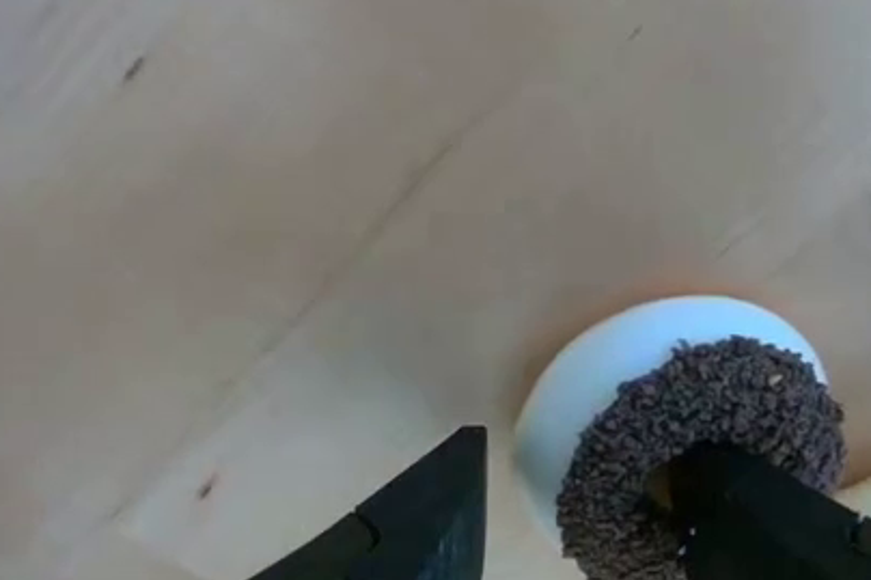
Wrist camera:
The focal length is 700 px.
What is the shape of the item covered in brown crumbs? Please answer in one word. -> Ring
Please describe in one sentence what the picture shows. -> A black two-fingered gripper is positioned at a donut covered in brown crumbs, which rests on a round white object on a light wooden surface.
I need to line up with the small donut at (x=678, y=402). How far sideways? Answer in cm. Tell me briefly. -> 1.5 centimeters to the right or so.
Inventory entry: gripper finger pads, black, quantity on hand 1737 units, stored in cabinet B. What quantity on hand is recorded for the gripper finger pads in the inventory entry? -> 1737 units
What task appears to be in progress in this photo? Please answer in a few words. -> Grasping a donut
